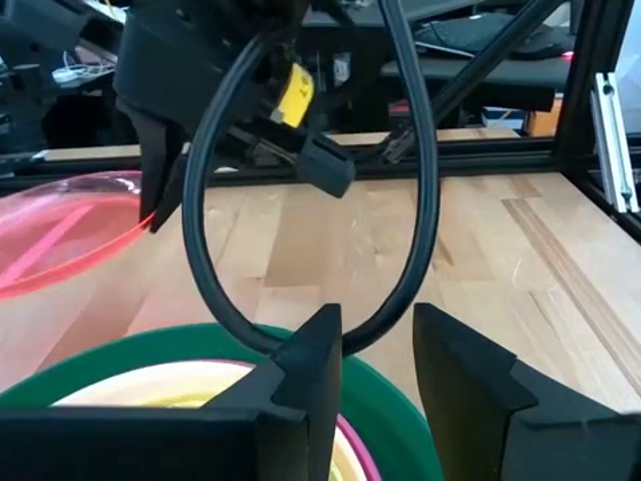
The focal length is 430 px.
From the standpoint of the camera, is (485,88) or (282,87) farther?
(485,88)

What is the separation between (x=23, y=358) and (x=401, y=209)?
1.135 ft

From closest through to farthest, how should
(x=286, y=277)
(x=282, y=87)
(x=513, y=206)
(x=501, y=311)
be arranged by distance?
(x=282, y=87), (x=501, y=311), (x=286, y=277), (x=513, y=206)

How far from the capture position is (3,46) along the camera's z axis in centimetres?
179.6

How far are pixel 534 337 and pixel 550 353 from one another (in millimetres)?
16

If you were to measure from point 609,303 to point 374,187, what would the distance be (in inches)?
10.47

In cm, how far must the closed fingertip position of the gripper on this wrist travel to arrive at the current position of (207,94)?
12.0

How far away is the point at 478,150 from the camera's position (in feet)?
1.745

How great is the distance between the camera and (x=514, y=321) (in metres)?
0.296

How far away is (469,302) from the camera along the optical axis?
12.47 inches

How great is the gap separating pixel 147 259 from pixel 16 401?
19.5 centimetres

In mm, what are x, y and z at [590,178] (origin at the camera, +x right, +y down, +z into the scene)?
(303, -69, 471)

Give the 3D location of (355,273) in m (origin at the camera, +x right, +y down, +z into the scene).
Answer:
(0.030, 0.027, 0.359)

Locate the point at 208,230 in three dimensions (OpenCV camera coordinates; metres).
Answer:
(-0.112, -0.010, 0.441)

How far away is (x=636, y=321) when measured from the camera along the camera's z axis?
0.944 feet

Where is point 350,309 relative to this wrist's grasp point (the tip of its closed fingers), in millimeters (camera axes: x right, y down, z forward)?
(9, 31, 212)

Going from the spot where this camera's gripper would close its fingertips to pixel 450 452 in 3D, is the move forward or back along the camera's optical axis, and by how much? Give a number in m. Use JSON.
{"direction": "back", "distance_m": 0.030}

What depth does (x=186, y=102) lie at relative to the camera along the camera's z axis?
7.05 inches

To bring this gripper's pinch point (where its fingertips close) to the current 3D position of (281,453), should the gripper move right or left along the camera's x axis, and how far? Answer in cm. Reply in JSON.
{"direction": "left", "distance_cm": 1.8}

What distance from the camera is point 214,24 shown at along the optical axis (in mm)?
175

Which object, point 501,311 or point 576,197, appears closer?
point 501,311

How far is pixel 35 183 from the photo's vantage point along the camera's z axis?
543 millimetres

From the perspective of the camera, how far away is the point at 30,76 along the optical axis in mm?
1658

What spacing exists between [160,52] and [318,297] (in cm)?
21.3

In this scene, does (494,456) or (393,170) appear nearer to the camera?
(494,456)

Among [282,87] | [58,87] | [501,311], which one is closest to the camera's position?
[282,87]

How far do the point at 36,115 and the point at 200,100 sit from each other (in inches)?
99.28
